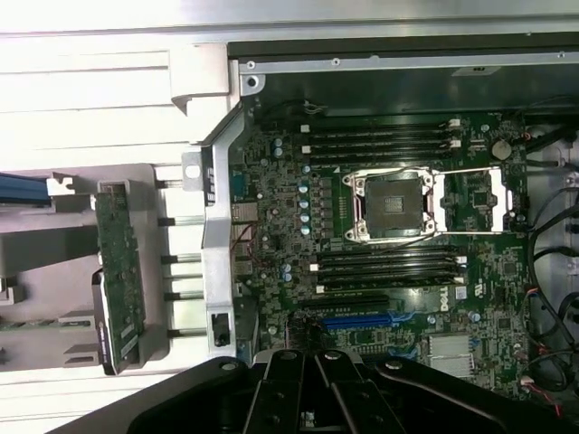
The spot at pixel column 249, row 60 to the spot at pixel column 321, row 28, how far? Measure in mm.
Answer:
My estimate is 207 millimeters.
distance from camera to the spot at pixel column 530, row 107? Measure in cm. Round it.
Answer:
Somewhere near 35 centimeters.
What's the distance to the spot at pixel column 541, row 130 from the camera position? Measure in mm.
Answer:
Looks like 376 millimeters.
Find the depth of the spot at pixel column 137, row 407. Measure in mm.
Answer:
Estimated at 80 millimeters.
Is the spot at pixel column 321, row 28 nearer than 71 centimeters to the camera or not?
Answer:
yes
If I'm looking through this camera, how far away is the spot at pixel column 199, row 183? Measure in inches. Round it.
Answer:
That's 9 inches.
